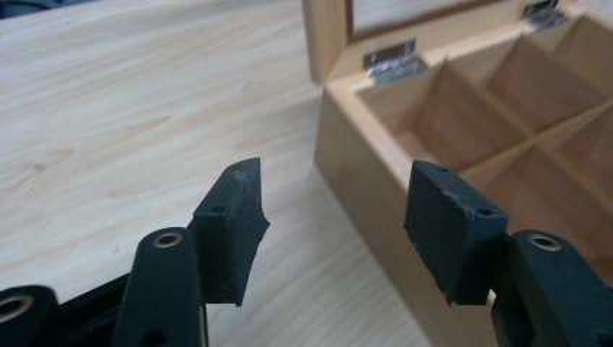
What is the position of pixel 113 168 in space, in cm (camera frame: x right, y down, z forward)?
(-13.6, -0.4, 22.0)

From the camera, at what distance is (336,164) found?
0.20m

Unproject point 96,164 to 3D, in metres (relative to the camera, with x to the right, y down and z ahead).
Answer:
(-0.149, -0.007, 0.221)

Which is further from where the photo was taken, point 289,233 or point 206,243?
point 289,233

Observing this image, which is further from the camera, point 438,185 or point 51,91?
point 51,91

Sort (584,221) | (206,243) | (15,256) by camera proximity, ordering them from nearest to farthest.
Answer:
(206,243) < (584,221) < (15,256)

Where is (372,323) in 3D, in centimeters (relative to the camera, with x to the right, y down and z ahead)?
(3.7, 8.4, 17.5)

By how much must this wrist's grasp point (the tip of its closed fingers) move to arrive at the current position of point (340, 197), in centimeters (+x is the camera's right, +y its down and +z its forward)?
(1.3, 0.8, 9.6)

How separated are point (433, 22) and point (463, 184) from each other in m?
0.14

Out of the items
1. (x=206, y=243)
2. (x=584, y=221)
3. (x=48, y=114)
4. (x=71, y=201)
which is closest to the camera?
(x=206, y=243)

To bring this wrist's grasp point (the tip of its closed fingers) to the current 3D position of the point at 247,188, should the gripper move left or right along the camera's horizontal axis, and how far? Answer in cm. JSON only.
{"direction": "left", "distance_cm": 2.6}

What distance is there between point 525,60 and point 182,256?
24.8 cm

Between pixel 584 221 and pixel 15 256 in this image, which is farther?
pixel 15 256

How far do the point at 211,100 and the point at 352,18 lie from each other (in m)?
0.14

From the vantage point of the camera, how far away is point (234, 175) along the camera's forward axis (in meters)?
0.09

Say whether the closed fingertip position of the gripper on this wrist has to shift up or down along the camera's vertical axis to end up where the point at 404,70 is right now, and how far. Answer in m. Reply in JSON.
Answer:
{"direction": "up", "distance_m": 0.068}

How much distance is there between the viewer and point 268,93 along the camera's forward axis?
0.880 feet

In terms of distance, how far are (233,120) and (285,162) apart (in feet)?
0.19

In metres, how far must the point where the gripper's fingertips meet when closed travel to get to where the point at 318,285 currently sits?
0.09

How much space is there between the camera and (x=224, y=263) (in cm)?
7.6

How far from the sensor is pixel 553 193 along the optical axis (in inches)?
6.33

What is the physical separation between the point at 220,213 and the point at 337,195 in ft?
0.48

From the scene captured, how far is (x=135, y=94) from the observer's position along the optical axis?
0.26 m

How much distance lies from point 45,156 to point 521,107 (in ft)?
1.13

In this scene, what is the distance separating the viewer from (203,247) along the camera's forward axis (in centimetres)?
7.5

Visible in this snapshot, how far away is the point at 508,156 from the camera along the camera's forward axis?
0.16 m

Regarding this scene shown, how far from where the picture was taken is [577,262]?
0.199 feet
